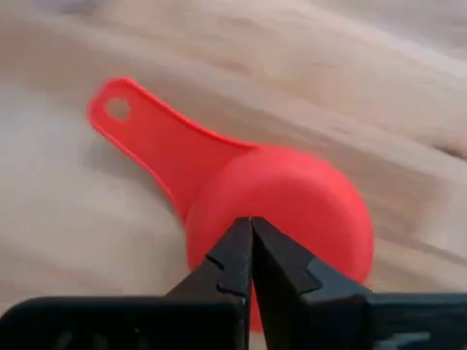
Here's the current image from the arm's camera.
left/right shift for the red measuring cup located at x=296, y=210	Right 2 centimeters.
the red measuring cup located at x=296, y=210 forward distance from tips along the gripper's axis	2 centimeters.
